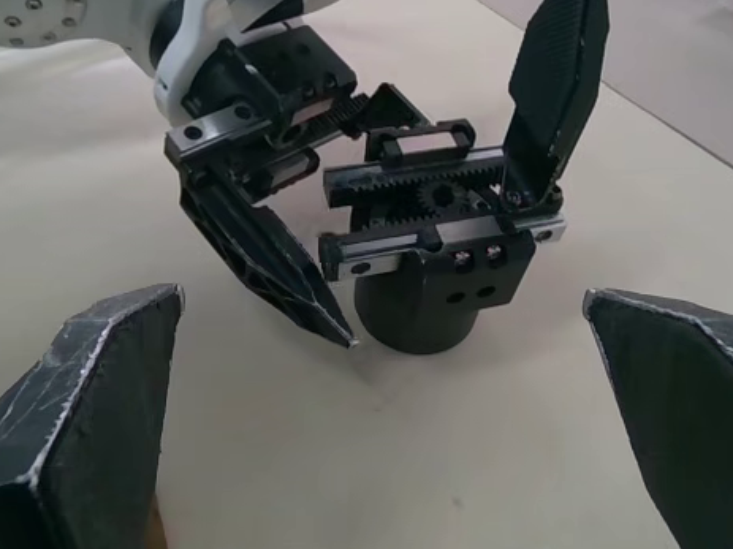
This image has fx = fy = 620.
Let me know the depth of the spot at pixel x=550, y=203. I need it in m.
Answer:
about 0.182 metres
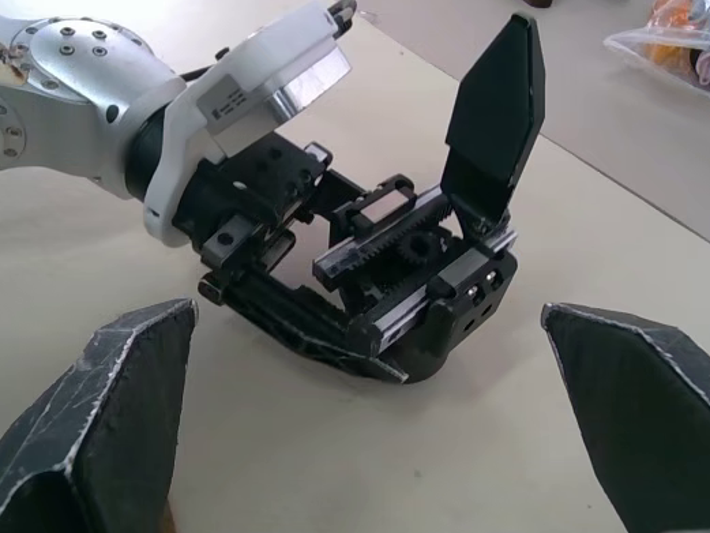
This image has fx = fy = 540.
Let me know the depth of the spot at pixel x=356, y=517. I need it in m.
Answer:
about 0.183 metres
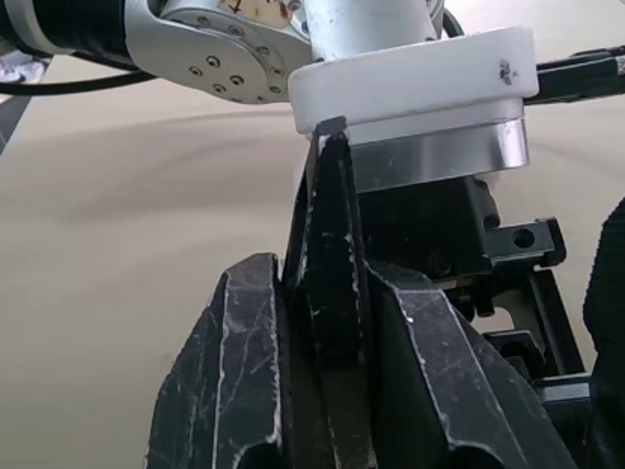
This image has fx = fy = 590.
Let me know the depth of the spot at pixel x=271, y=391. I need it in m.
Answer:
about 0.062 metres
